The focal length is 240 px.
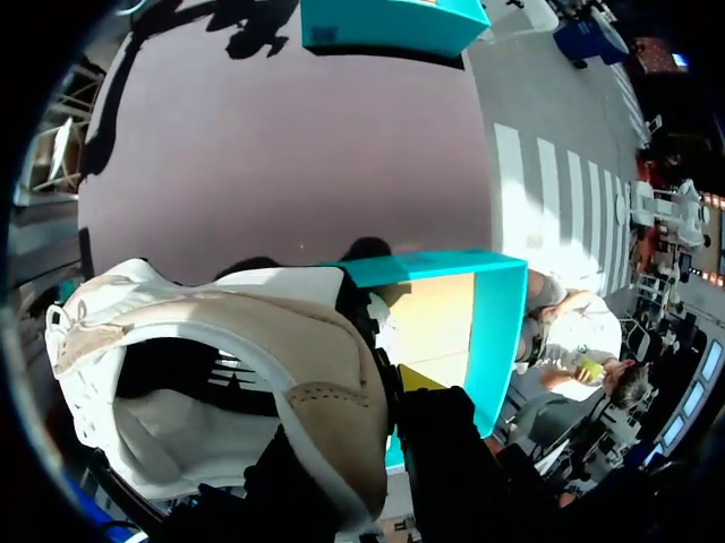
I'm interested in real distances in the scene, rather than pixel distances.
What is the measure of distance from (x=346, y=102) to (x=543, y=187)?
1.630m

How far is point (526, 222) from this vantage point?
134.8 cm

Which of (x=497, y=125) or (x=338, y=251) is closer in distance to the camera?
(x=338, y=251)

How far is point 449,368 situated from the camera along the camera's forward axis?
0.472 metres

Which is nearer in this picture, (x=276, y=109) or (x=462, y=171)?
(x=276, y=109)

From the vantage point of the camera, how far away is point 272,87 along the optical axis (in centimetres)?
27.3

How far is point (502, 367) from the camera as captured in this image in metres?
0.356

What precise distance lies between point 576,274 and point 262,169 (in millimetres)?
2376

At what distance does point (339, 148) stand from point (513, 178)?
1.373 metres

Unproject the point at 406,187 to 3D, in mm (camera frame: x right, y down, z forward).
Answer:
(45, -148, 367)

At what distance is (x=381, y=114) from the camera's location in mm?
327

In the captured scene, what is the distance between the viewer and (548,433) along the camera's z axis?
939 millimetres

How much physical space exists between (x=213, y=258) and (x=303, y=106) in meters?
0.287

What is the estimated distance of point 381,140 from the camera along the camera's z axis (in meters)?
0.339

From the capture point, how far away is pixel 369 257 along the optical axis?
0.383 metres

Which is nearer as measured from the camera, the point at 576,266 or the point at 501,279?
the point at 501,279

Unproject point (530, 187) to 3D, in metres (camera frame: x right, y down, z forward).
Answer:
(1.031, -0.618, 1.294)
